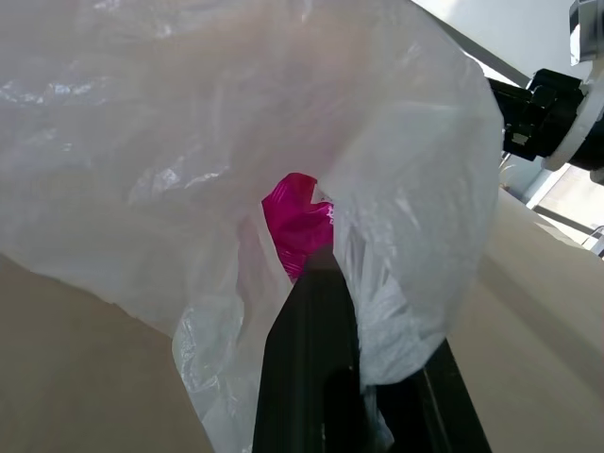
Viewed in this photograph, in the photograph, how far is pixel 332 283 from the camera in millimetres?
65

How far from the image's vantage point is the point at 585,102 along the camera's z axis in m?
0.22

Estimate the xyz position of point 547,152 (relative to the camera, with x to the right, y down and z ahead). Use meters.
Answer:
(0.156, -0.048, 0.234)

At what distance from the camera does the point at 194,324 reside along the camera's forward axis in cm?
12.5

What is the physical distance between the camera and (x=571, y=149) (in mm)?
226

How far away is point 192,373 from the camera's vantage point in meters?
0.12

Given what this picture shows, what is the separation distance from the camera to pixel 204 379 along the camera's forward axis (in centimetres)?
11.6

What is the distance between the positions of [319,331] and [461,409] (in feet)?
0.08

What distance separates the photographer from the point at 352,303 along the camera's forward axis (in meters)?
0.07

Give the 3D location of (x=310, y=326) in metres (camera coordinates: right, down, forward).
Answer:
(0.001, 0.016, 0.060)

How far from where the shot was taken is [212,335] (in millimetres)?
122

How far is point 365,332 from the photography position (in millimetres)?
63

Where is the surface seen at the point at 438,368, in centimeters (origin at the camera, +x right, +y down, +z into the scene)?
(2.2, 2.2, 5.9)
